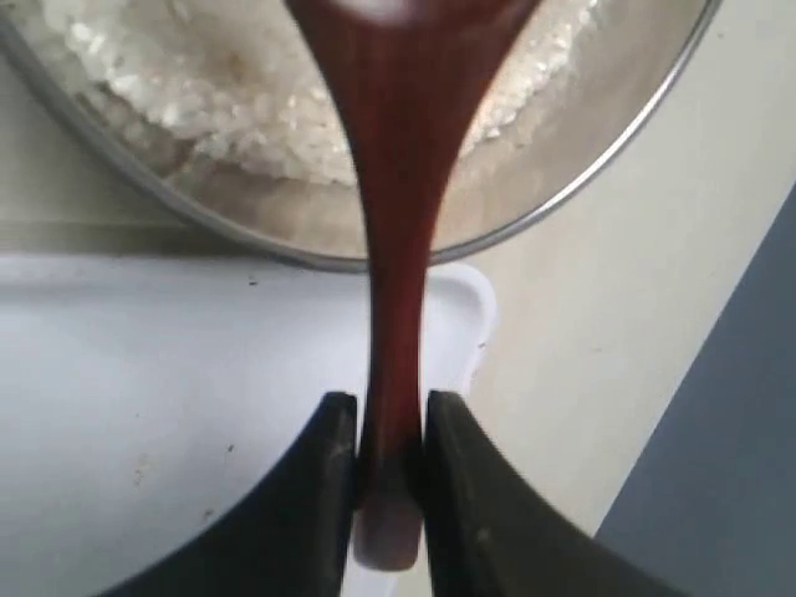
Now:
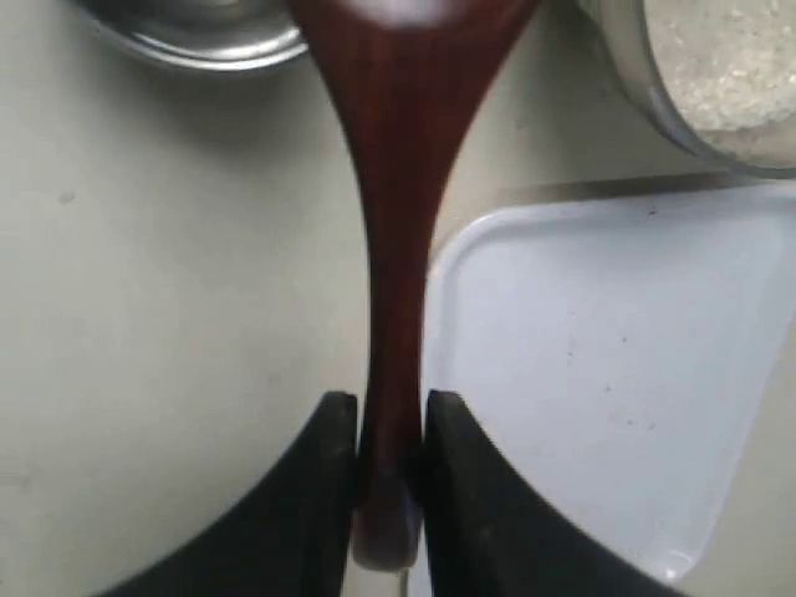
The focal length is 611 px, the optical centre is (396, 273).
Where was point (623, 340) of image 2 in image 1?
[231, 448]
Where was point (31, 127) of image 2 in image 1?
out of view
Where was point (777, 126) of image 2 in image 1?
hidden
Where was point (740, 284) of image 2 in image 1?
hidden
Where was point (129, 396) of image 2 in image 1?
out of view
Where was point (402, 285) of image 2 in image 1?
moved
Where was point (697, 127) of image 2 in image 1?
[246, 164]
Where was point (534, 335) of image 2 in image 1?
[65, 448]
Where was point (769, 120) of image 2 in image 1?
hidden
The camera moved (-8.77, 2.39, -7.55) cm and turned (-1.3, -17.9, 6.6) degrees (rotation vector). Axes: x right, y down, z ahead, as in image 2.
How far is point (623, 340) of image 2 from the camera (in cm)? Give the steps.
Match in image 1: (231, 448)
Lens distortion: small
Corrected for the turn = (231, 448) rotated by (1.3, 17.9, -6.6) degrees = (445, 435)
Parallax in x = 445 − 623 = -178 px
Pixels from centre = 445 − 396 = 49 px
Depth = (focal length × move right − pixels from centre × move ahead) ÷ parallax = (611 × (-8.77) − 49 × (-7.55)) ÷ (-178) = (-5358.47 − (-369.95)) ÷ (-178) = -4988.52 ÷ (-178) = 28.0 cm
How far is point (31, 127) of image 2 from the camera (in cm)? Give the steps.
Match in image 1: out of view, so can't triangulate
Depth by eye ≈ 17.3 cm
